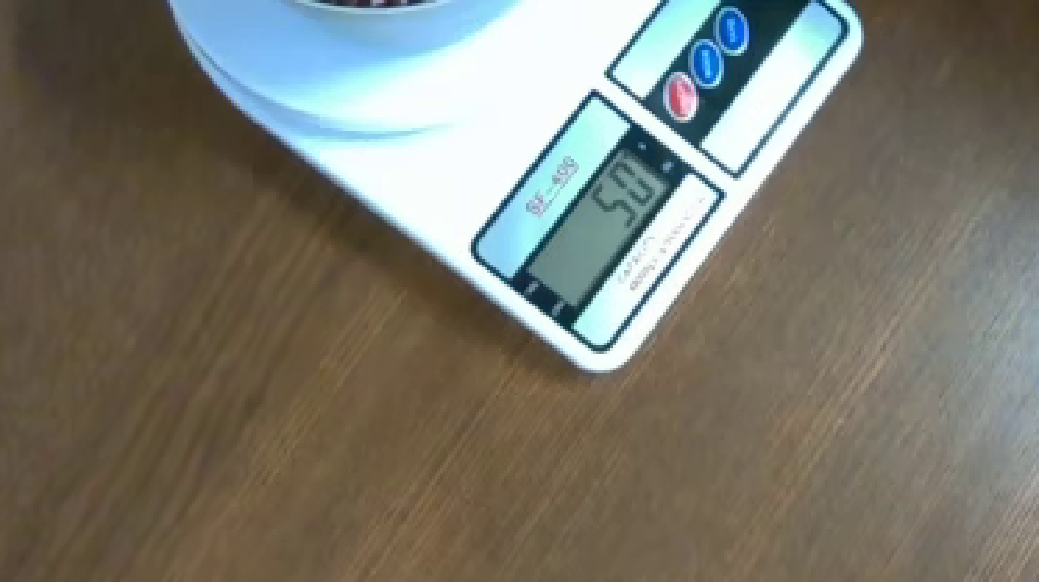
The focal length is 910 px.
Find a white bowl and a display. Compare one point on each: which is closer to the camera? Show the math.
White bowl: pixel (374, 23), depth ≈ 24.2 cm
Display: pixel (622, 199), depth ≈ 29.5 cm
Depths: 24.2 < 29.5
Answer: white bowl
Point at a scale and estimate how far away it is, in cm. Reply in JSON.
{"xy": [566, 143], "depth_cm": 29.3}
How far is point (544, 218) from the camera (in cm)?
29.1
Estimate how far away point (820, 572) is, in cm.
30.0
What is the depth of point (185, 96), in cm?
31.5
